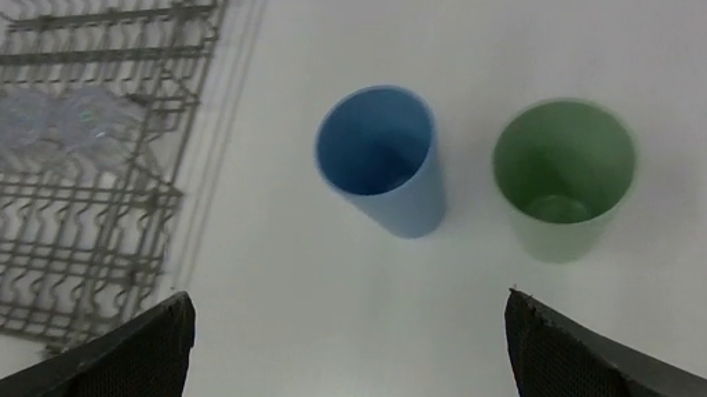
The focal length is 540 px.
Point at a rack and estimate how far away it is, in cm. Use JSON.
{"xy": [119, 11], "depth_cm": 69.0}
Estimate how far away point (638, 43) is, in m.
0.467
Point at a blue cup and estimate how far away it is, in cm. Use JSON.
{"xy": [376, 156], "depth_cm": 44.9}
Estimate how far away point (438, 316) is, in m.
0.444
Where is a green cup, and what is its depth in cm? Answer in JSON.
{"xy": [564, 161], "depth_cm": 39.6}
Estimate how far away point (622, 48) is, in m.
0.470
